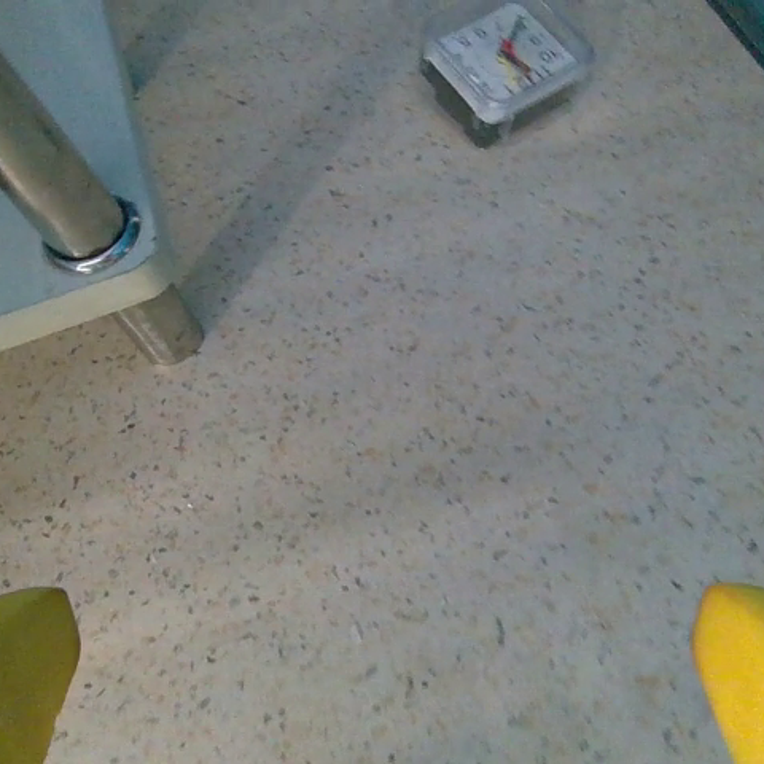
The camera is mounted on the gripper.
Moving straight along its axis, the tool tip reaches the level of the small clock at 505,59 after 243mm.
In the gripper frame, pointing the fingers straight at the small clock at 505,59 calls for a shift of 56mm to the right and 82mm up.
